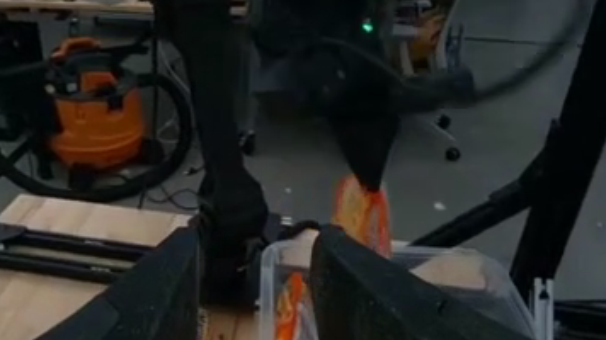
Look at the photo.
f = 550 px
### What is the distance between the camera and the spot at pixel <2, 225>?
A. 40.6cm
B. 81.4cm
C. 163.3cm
B. 81.4cm

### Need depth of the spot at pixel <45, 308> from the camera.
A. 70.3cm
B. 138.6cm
A. 70.3cm

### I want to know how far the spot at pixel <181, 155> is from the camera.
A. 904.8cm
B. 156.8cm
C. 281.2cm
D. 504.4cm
C. 281.2cm

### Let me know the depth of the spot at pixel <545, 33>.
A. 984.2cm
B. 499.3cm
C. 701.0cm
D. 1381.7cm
B. 499.3cm

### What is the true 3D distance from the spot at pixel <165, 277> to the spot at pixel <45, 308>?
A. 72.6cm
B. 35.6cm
A. 72.6cm

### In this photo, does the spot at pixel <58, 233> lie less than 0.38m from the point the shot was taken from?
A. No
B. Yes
A. No

